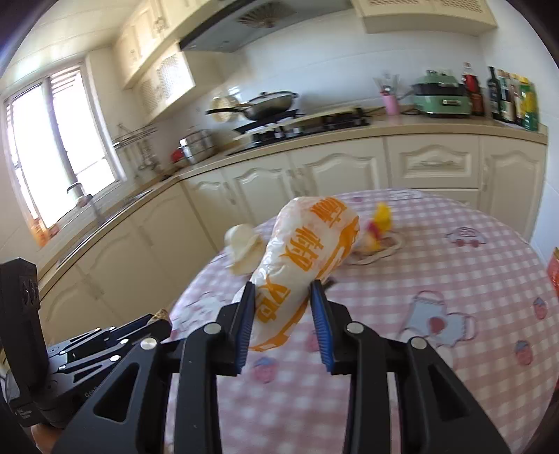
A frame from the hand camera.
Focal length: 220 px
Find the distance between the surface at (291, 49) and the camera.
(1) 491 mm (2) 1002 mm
(2)
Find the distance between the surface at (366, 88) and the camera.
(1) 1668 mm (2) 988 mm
(2)
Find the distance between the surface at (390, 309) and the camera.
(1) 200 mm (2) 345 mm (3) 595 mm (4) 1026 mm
(1)
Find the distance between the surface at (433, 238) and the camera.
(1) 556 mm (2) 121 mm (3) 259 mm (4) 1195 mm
(3)
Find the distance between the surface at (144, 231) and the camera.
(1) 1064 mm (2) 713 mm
(1)
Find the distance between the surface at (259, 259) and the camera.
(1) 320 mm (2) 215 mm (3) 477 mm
(1)
